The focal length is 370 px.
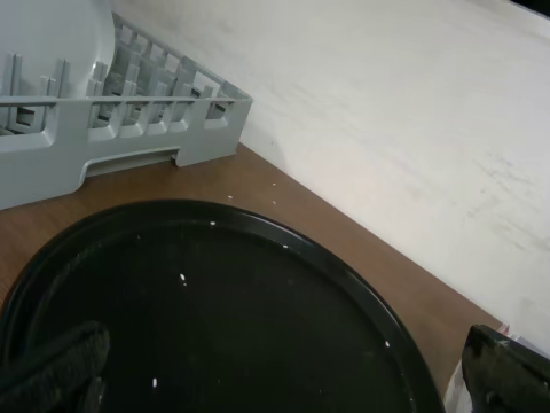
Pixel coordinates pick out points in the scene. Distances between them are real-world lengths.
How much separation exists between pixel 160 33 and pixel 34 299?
66.1cm

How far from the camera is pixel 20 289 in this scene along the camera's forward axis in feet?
0.860

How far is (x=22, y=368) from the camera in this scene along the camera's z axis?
0.068 metres

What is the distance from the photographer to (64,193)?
381mm

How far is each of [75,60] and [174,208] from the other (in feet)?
0.823

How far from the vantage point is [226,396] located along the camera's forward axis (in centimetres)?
27.5

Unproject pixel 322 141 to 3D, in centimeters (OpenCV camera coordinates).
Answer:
(8.5, -11.5, 65.8)

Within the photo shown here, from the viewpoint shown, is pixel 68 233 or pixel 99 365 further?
pixel 68 233

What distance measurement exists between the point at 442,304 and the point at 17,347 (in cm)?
51.3

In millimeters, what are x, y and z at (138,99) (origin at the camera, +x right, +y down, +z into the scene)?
(-148, -116, 406)

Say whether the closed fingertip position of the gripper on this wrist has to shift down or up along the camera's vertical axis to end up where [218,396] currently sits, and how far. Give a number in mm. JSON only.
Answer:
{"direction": "down", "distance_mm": 104}

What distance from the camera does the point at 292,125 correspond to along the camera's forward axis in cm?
67.7

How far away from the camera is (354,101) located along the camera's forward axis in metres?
0.616

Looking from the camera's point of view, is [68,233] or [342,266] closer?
[68,233]

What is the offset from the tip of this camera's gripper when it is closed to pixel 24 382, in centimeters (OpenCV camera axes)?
(-4.7, -0.3, -2.8)

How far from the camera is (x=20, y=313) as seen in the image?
25.1cm

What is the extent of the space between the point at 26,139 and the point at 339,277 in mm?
353

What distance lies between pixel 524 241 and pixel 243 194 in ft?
1.396

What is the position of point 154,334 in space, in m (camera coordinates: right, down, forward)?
(-0.094, 0.100, 0.292)

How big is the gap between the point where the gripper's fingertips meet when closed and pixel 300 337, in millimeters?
277

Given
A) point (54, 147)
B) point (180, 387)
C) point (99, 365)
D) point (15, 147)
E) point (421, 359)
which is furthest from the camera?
point (421, 359)

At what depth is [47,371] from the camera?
0.072 m

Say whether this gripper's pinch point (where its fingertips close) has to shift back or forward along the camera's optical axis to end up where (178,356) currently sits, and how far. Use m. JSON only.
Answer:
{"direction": "forward", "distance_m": 0.191}

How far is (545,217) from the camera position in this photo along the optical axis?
522 millimetres

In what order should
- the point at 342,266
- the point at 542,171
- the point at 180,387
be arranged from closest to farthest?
the point at 180,387 → the point at 342,266 → the point at 542,171

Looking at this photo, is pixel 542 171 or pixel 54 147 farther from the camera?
pixel 542 171

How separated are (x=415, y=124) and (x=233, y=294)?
0.400 meters
